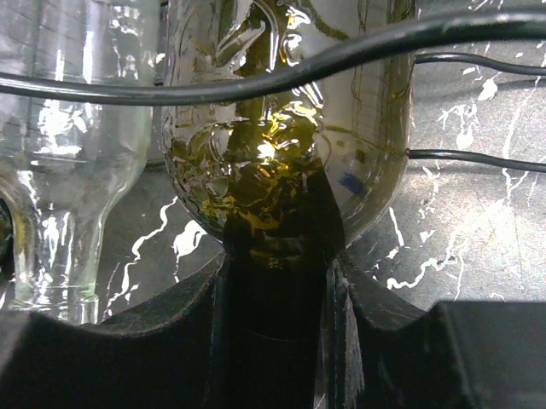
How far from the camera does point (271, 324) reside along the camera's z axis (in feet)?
0.37

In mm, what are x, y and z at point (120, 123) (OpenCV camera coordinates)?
(-61, -32, 154)

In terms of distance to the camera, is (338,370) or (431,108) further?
(431,108)

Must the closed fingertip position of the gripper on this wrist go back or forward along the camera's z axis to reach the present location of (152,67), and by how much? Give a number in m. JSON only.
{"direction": "forward", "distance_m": 0.030}

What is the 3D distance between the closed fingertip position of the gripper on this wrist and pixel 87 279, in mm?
82

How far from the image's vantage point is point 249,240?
10.5cm

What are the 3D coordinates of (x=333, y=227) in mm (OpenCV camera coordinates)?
(17, 7, 102)

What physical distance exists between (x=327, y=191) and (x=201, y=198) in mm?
35

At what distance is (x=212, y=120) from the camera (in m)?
0.10

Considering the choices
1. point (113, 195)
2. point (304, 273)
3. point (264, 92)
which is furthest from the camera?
point (113, 195)

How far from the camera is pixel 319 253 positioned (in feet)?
0.35

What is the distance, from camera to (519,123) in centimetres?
13.9

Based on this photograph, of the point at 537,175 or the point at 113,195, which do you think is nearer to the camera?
the point at 537,175

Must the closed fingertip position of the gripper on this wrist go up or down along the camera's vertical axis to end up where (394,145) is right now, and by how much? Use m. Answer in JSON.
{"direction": "up", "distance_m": 0.036}

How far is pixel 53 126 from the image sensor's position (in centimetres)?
13.9

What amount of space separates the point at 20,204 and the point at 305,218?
0.11 meters

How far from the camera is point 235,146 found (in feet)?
0.31

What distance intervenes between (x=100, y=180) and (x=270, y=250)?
0.09m

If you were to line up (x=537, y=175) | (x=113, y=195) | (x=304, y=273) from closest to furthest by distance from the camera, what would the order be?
(x=304, y=273) < (x=537, y=175) < (x=113, y=195)

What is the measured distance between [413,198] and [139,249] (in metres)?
0.14

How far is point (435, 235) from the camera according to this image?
0.15m

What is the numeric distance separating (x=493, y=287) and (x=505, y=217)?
0.093ft

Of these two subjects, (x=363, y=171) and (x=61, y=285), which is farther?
(x=61, y=285)

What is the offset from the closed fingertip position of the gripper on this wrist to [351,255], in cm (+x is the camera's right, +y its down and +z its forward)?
(3.0, 0.3, 0.9)

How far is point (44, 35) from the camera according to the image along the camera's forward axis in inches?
5.71

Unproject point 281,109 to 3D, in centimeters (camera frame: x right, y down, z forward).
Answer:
(0.2, -2.3, 9.0)

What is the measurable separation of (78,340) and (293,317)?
7.7 centimetres
